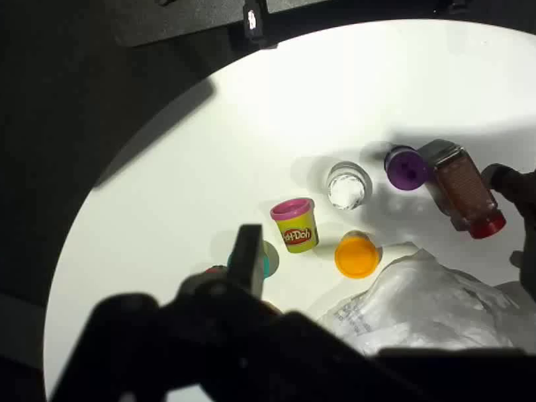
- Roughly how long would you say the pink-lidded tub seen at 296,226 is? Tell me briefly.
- It measures roughly 6.6 centimetres.
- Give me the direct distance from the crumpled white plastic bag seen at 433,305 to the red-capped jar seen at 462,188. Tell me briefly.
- Around 15.9 centimetres, point to point.
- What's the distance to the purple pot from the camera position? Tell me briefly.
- 53.8 centimetres from the camera.
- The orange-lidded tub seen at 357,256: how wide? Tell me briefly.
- Just about 5.2 centimetres.
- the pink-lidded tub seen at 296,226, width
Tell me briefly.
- Somewhere near 4.6 centimetres.
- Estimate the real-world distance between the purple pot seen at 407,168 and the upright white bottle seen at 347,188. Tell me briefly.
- About 7.8 centimetres, straight-line.
